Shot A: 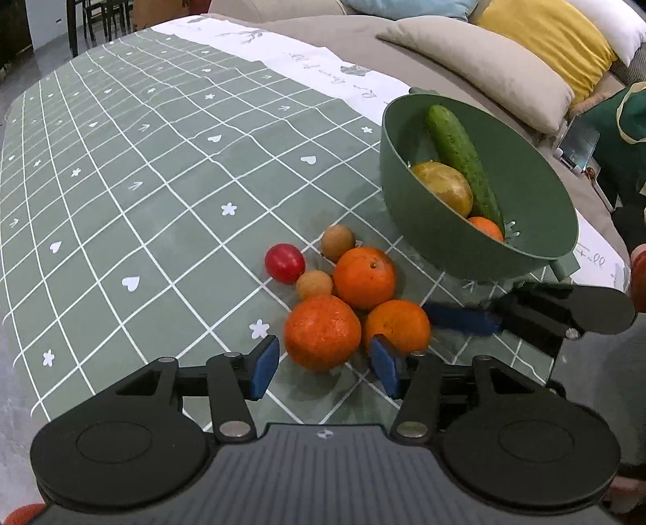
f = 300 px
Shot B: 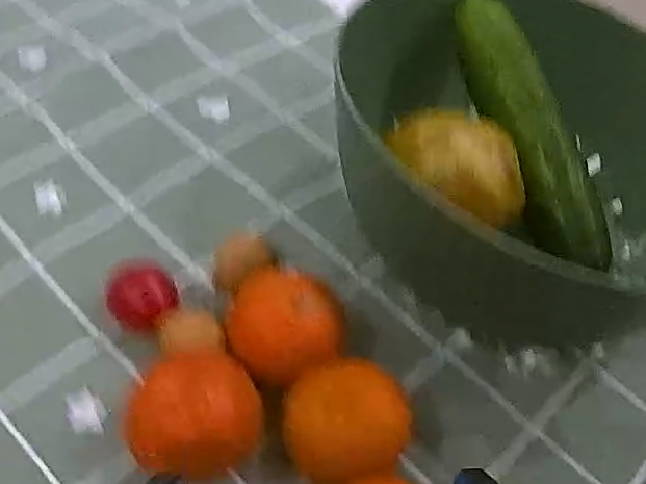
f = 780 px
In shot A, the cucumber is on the right.
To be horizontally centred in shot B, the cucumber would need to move left.
